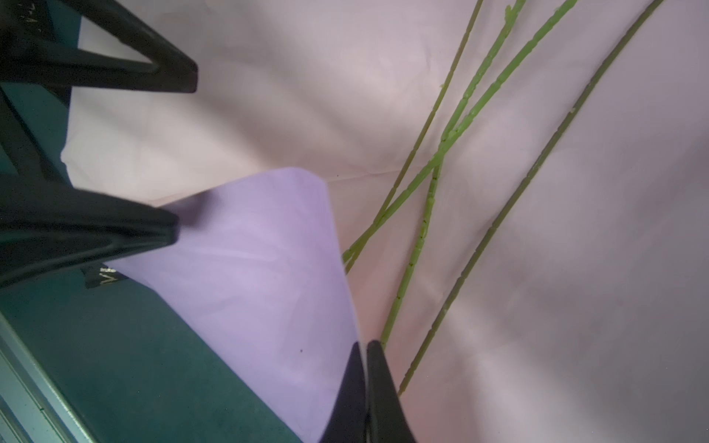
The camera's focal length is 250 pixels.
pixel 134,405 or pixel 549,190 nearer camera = pixel 549,190
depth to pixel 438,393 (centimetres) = 16
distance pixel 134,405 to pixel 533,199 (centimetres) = 32
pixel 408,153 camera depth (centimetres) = 17
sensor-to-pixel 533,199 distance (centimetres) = 16
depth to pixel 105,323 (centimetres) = 19
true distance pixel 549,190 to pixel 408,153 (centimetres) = 9
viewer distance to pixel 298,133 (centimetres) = 18
